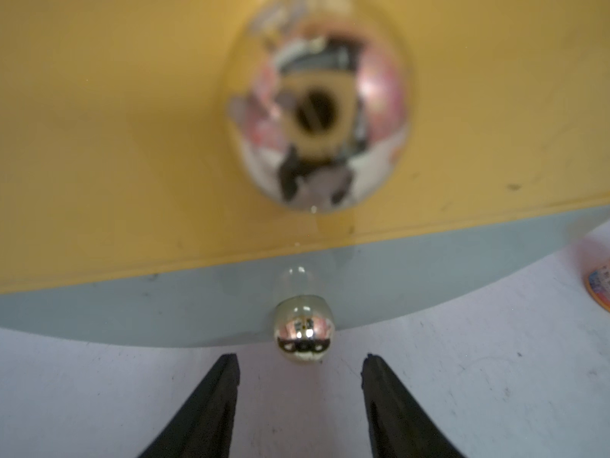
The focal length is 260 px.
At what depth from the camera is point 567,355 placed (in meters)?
0.14

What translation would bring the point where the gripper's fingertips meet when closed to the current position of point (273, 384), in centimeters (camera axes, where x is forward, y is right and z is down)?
(3.8, -1.4, 2.7)

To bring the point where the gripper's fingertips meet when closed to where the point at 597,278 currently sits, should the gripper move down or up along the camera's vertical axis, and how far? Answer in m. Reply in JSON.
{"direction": "up", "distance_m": 0.021}

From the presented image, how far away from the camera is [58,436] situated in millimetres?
121

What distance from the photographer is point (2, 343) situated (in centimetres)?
14.6

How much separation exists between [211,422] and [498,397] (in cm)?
13.7

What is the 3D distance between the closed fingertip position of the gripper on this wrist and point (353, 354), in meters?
0.06

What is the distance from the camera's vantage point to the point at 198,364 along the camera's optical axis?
0.456 feet

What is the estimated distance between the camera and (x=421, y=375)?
136 millimetres

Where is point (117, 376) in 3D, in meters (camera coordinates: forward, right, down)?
(0.136, -0.101, 0.074)

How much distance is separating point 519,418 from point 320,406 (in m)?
0.10

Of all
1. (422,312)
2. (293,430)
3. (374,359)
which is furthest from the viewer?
(422,312)

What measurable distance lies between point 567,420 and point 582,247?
4.39 inches

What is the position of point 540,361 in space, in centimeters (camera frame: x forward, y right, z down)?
(13.9, 12.4, 6.6)

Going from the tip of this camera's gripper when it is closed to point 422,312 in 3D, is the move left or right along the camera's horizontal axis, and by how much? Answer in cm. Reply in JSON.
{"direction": "right", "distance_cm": 7.2}

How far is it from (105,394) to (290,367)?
0.318 feet

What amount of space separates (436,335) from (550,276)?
0.09m

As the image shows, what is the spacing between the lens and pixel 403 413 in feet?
0.22

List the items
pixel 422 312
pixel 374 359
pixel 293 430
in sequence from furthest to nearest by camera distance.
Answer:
1. pixel 422 312
2. pixel 293 430
3. pixel 374 359

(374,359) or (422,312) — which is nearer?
(374,359)

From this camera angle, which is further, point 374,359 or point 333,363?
point 333,363

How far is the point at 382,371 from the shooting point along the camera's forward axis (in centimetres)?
8.4

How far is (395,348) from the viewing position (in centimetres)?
14.4

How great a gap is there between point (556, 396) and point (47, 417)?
0.25 metres

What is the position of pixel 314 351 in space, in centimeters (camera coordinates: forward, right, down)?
(8.9, 0.3, 3.9)

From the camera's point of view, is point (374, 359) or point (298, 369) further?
point (298, 369)

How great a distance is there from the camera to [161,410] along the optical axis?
127 millimetres
